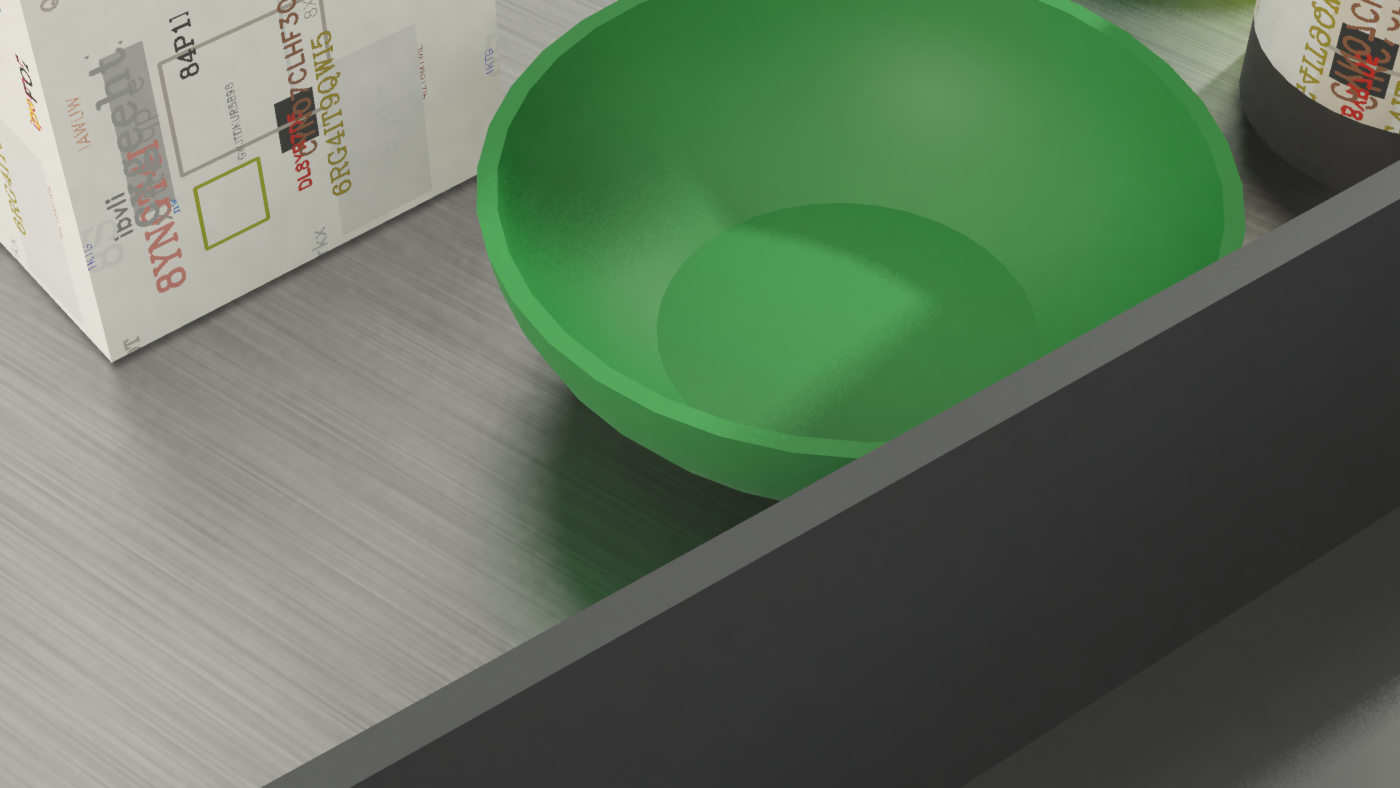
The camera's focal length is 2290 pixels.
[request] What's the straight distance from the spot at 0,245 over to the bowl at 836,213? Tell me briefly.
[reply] 0.138 meters or so.
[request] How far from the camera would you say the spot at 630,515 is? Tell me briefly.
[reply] Looks like 0.338 meters.
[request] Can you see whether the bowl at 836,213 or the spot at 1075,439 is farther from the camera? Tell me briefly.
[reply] The bowl at 836,213 lies farther out.
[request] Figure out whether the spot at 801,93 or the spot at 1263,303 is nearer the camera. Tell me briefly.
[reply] Pretty sure it's the spot at 1263,303.
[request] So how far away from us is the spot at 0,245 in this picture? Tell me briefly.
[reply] 0.378 meters or so.
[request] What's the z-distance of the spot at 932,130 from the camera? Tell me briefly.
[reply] About 0.381 meters.
